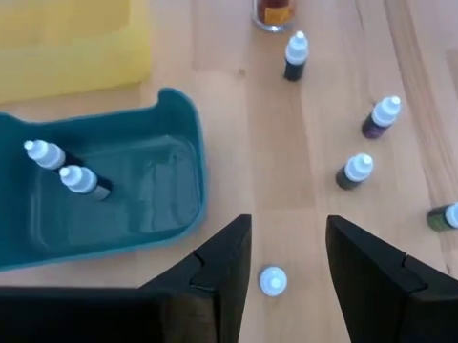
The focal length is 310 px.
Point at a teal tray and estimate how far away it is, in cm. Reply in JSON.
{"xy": [157, 109], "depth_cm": 22.5}
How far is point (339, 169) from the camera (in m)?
0.255
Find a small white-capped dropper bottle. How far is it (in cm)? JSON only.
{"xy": [272, 280], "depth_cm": 19.2}
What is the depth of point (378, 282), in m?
0.068
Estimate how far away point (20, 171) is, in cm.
23.3
